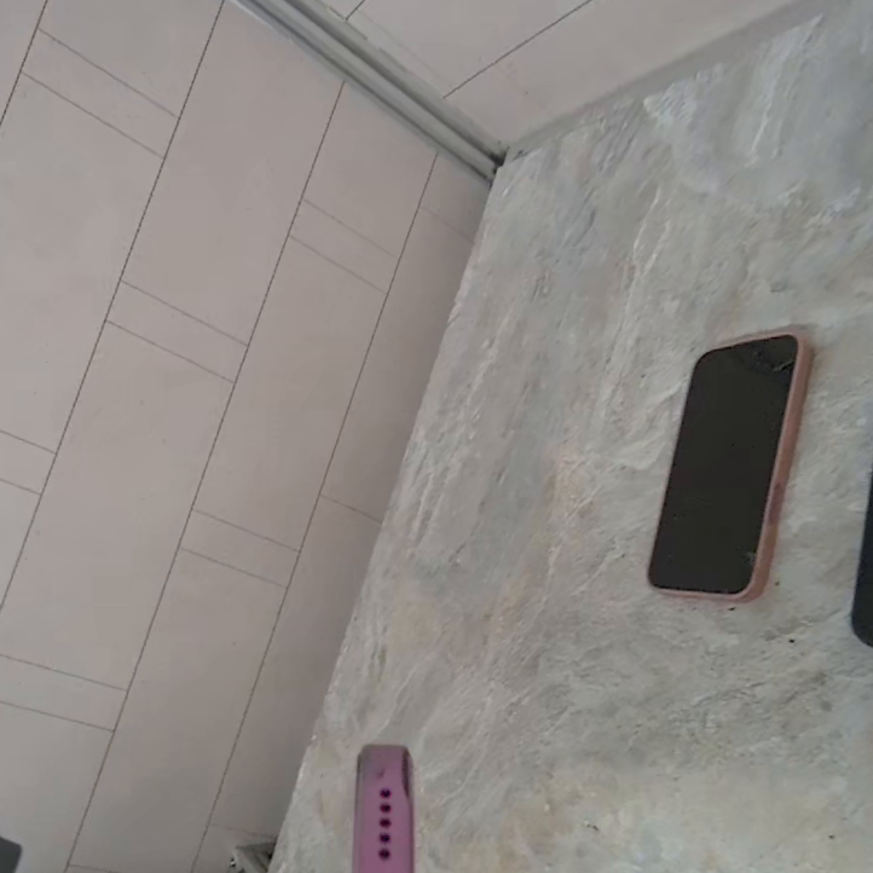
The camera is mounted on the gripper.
Prompt: The pink phone near (744, 399) would fall on which page of a book spread, right or left, if the image is printed mirrored?
Response: Left

Prompt: In a list sorted by decreasing x-coordinate, would an object exactly at the image centre come before or after the pink phone near (744, 399)?
Response: After

